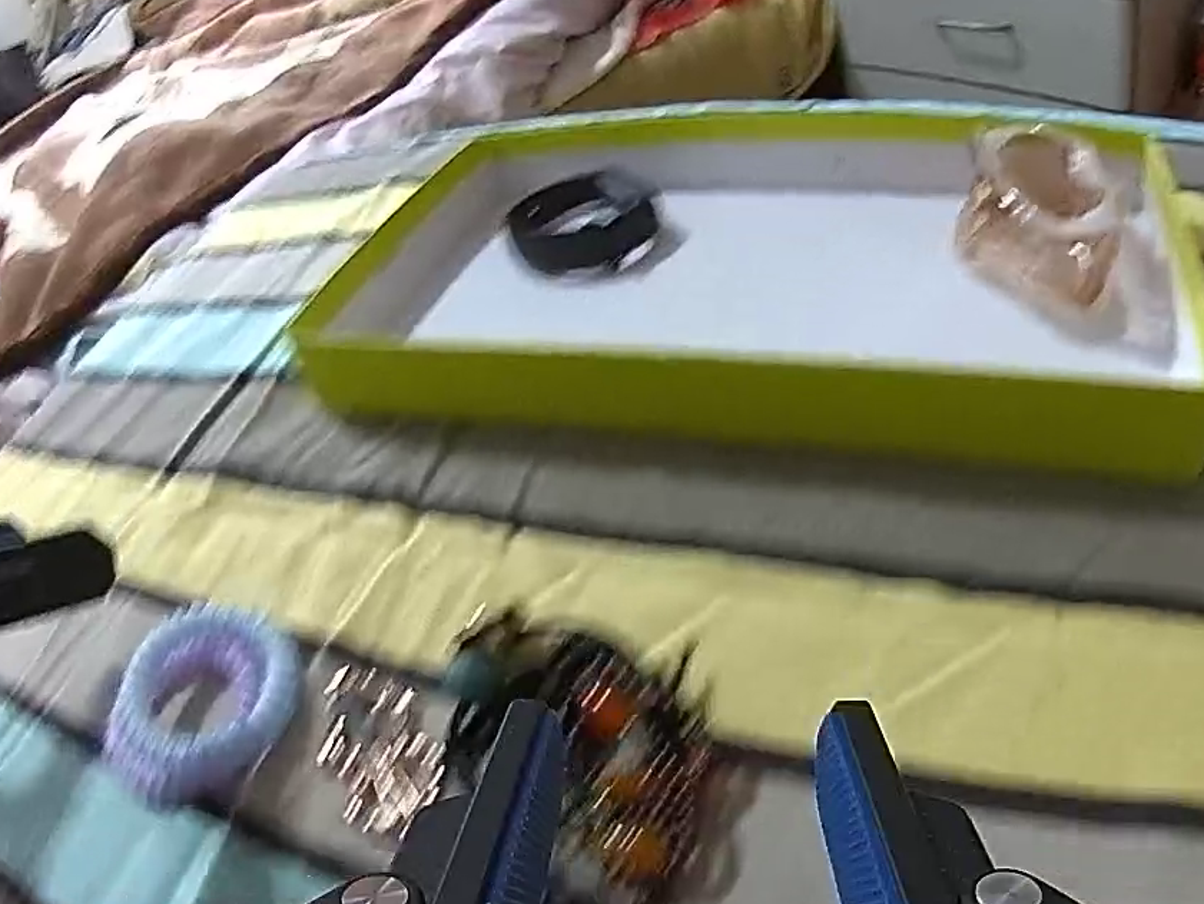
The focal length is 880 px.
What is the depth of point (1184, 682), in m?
0.166
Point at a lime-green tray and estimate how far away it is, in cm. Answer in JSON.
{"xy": [1121, 421], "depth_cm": 19.2}
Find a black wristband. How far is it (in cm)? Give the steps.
Location: (589, 234)
Edge pixels: (512, 242), (658, 210)
Span in the image = √((658 - 512)² + (242 - 210)²) = 149 px
Physical span ≈ 5.5 cm
Depth = focal length × physical span / span in the image = 880 × 5.5 / 149 = 32.5 cm
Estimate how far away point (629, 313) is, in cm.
28.9
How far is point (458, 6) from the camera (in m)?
0.783
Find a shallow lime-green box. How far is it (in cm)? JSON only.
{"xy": [803, 305], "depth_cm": 27.6}
